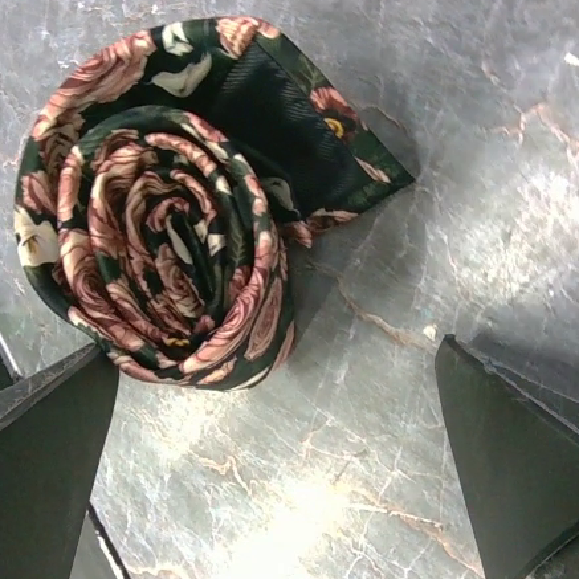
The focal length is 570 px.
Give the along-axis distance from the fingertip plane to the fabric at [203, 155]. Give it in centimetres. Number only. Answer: 4
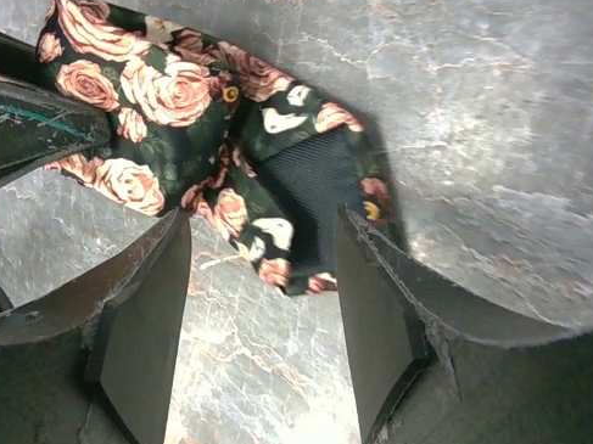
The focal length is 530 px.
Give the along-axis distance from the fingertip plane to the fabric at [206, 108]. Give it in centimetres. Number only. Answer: 5
